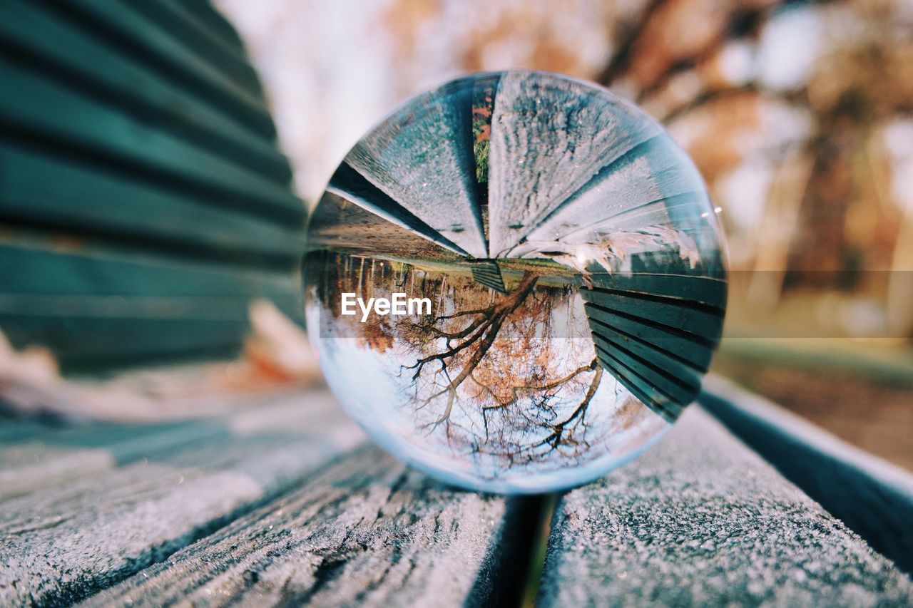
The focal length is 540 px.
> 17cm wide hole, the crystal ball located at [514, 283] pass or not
yes
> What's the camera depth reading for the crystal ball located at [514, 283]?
10cm
